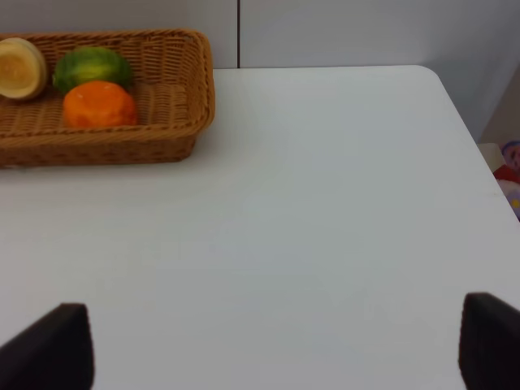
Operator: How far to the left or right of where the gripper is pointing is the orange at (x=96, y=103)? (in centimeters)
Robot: Just about 16.9 cm left.
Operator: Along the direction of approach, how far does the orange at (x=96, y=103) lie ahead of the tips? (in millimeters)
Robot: Approx. 403 mm.
